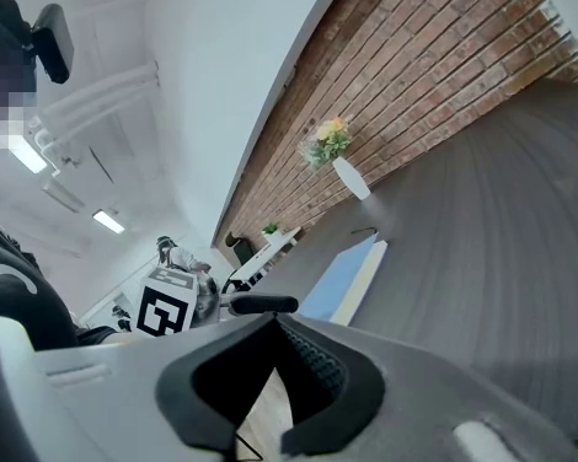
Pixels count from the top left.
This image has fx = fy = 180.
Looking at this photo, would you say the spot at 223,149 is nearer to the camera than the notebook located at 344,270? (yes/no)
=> No.
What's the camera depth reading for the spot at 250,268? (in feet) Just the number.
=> 4.9
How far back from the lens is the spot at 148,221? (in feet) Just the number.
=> 12.8
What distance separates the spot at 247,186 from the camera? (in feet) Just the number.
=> 5.5
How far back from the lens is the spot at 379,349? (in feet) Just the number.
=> 0.2
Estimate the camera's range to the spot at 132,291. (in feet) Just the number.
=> 11.6
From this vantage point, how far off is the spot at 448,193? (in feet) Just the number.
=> 1.0
